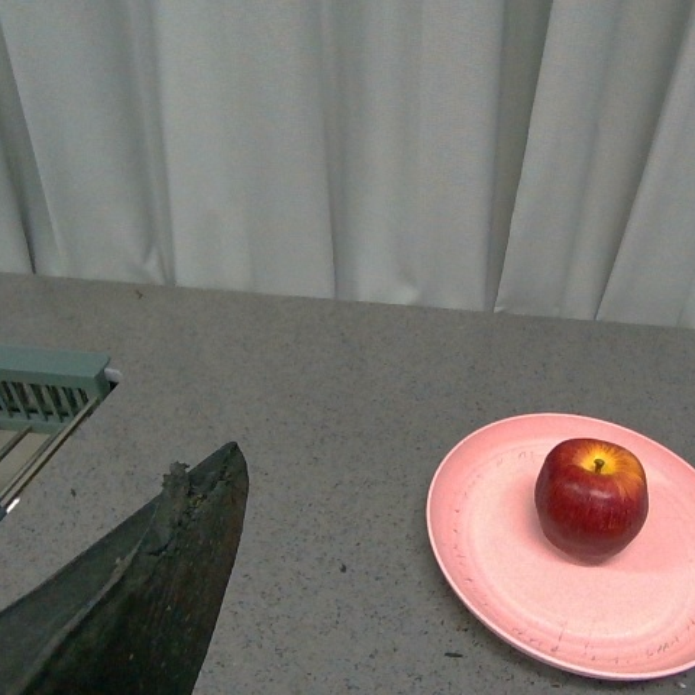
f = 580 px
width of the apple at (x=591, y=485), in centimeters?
7.4 centimeters.
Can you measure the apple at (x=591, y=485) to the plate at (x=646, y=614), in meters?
0.095 meters.
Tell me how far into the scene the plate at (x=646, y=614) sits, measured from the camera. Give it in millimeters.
381 millimeters.
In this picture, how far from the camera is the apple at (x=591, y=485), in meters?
0.378 meters.
